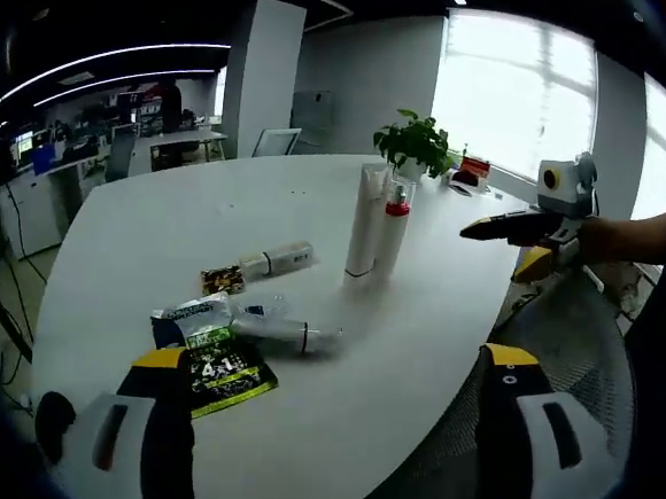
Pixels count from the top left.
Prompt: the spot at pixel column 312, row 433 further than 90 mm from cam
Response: Yes

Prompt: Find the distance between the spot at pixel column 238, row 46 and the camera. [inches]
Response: 81.3 in

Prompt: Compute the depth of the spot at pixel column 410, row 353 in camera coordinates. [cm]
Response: 27.0 cm

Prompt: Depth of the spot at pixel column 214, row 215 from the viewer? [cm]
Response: 52.3 cm

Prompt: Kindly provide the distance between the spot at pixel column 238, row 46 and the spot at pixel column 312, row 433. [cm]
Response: 350.6 cm

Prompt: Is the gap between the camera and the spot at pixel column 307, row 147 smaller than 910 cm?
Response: Yes

